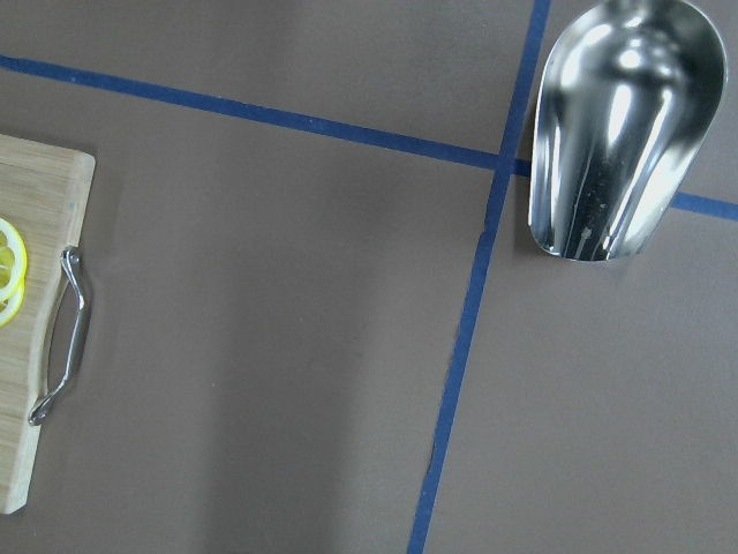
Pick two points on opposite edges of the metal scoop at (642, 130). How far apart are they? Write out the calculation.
Actual size ~ 9.2 cm
Edge pixels: (534, 122), (704, 136)
Size in the image = sqrt((704 - 534)**2 + (136 - 122)**2) = 171 px
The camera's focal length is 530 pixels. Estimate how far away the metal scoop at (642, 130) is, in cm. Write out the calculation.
Depth = focal length * actual size / size in the image = 530 * 9.2 / 171 = 28.5 cm
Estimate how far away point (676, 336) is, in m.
0.328
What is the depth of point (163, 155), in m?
0.347
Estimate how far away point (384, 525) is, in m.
0.342
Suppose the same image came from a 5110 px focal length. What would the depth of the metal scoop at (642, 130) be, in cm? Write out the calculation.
Depth = focal length * actual size / size in the image = 5110 * 9.2 / 171 = 274.9 cm
